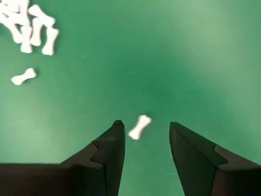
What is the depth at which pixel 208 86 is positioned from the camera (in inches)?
6.46

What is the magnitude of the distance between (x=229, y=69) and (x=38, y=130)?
8.51 inches

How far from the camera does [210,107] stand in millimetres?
166

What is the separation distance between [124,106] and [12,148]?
0.158 metres

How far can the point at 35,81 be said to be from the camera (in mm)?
200

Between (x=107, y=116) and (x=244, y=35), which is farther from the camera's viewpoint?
(x=107, y=116)

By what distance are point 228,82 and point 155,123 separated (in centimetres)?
7.8

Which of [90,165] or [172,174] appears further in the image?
[172,174]

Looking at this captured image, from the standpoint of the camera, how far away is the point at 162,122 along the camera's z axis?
0.179 metres

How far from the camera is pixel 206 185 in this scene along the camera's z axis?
0.070m

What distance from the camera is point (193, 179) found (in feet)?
0.263

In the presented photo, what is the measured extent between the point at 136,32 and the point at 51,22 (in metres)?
0.084

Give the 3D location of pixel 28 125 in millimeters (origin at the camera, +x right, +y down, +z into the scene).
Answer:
(-123, 33, 212)

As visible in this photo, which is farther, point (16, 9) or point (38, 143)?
point (38, 143)

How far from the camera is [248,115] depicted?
0.159m

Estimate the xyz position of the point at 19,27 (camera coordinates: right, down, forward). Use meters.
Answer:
(-0.113, -0.073, 0.180)

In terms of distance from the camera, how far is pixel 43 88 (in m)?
0.201

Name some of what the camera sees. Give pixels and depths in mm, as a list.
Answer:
- lone white bone (140, 127): 182 mm
